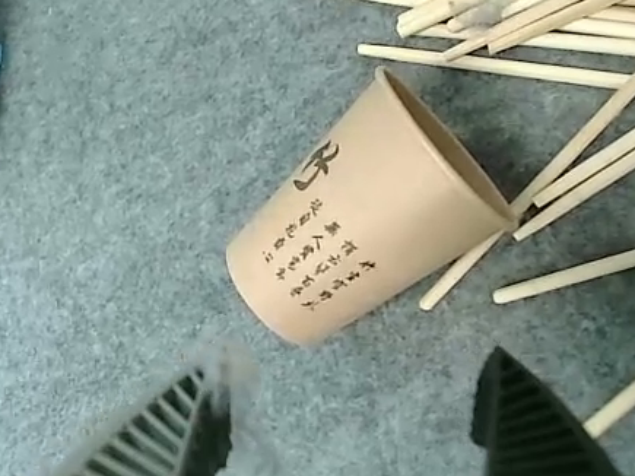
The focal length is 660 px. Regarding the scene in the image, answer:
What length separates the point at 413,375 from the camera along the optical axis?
258 millimetres

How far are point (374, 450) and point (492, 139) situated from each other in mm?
132

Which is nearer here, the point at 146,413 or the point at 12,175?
the point at 146,413

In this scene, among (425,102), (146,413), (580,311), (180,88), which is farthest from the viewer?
(180,88)

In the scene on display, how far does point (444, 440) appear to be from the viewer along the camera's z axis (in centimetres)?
24.7

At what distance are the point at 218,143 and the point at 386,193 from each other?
0.15 meters

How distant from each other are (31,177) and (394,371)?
0.839 ft

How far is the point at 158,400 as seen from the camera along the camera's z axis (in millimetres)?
107

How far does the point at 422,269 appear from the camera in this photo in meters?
0.23

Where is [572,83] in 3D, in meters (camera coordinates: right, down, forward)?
(0.097, -0.059, 0.261)

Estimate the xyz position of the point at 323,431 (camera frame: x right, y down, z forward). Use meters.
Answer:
(0.002, 0.079, 0.267)

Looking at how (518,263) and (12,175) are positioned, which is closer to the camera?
(518,263)

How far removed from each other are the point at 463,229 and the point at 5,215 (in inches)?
11.64

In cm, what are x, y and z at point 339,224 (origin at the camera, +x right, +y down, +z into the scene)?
(0.7, -0.5, 21.8)

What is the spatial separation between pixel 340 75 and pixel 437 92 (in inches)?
1.90

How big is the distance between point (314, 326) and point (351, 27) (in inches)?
5.96

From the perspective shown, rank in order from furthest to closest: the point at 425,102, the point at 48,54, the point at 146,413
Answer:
the point at 48,54
the point at 425,102
the point at 146,413

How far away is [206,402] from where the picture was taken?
10.8 cm

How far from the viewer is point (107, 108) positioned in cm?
37.6

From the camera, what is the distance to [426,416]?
0.25 meters

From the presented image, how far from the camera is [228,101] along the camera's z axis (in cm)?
33.6

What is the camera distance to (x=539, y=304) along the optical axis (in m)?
0.24

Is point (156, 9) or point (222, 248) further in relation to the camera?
point (156, 9)
